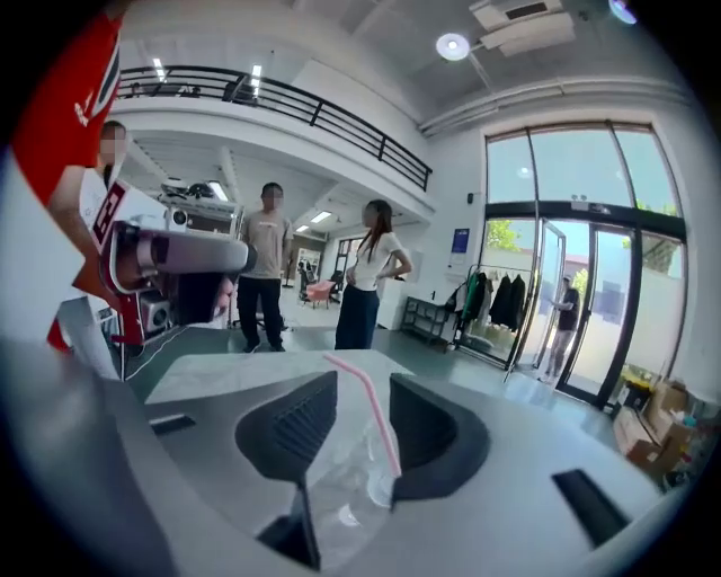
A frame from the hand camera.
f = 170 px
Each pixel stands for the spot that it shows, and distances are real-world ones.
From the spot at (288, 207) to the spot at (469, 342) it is 5.46 meters.
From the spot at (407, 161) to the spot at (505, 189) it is 1.94 meters.
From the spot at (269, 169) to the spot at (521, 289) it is 4.44 meters.
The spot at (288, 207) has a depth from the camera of 4.34 meters.
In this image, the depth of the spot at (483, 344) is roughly 2.58 meters.
